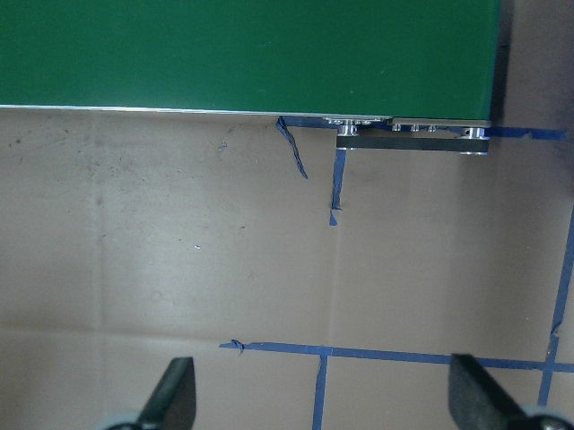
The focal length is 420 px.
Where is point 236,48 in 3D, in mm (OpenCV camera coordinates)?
(-42, -134, 336)

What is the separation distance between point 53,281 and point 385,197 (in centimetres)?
36.6

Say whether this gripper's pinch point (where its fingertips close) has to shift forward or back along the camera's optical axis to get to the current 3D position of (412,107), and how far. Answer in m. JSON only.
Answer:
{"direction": "forward", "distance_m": 0.175}

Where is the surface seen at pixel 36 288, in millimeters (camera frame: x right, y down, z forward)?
(-276, 80, 454)

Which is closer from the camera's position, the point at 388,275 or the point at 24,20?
the point at 24,20

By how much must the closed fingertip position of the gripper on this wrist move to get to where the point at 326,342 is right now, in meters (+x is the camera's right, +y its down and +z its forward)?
(0.028, 0.080, 0.288)

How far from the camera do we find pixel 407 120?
1.095 ft

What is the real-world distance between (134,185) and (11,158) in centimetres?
13.2

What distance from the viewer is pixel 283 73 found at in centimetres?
33.7

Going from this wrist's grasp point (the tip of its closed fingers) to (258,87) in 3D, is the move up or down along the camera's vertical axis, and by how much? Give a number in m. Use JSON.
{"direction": "up", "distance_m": 0.161}

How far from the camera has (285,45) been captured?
334 millimetres

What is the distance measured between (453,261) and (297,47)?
260mm

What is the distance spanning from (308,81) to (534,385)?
1.304 ft

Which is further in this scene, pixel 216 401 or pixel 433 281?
pixel 216 401

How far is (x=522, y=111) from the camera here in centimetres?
39.9

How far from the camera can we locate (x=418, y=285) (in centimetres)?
43.3

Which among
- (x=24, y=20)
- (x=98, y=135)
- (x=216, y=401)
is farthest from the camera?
(x=216, y=401)

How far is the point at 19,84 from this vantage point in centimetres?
34.8

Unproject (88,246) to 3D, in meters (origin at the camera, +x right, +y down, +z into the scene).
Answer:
(-0.213, 0.034, 0.444)

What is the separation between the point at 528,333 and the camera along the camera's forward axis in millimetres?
436

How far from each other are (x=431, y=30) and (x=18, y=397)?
57.5cm

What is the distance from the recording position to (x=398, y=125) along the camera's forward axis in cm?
34.3

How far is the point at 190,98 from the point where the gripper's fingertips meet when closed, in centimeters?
25.5

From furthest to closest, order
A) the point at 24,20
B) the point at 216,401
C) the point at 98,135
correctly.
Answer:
the point at 216,401 → the point at 98,135 → the point at 24,20

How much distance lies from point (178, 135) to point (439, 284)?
1.011 feet

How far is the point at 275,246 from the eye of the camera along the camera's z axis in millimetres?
434
